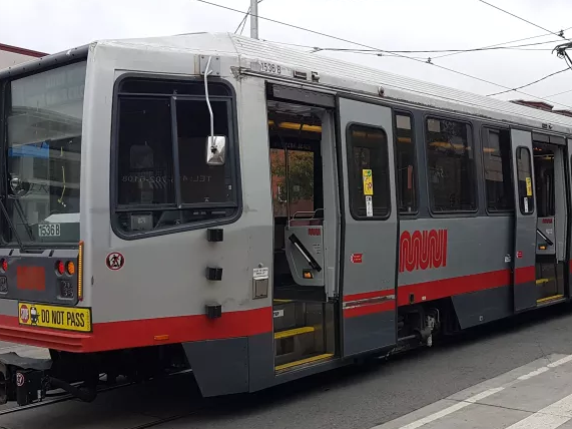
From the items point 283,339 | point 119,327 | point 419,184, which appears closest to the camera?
point 119,327

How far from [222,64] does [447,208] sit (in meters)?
3.97

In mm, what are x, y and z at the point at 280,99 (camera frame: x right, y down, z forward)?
(-46, -1101, 6952)

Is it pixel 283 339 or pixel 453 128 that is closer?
pixel 283 339

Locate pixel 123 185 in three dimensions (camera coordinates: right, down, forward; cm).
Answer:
(-133, -23, 602)

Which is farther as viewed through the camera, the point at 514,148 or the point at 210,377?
the point at 514,148

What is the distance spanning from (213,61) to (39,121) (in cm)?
166

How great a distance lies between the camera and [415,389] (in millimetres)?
7548

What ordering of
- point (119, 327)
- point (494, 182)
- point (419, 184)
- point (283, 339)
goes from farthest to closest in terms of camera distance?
1. point (494, 182)
2. point (419, 184)
3. point (283, 339)
4. point (119, 327)

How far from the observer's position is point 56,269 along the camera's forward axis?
605 cm

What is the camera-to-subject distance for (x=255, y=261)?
6.53 m

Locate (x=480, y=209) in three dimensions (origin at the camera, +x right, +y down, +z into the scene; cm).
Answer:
(267, -6, 980)

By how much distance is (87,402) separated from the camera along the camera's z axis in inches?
272

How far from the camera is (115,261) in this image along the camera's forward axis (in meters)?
5.88

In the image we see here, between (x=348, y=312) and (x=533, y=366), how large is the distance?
2.53 meters

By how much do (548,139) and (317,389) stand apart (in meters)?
6.46

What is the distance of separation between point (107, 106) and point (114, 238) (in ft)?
3.52

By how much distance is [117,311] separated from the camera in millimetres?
5881

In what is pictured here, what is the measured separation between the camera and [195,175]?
631 cm

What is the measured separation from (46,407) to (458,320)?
5.13 meters

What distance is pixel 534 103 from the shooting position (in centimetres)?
4078

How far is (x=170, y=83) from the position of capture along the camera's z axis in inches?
246

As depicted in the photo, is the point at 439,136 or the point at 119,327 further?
the point at 439,136
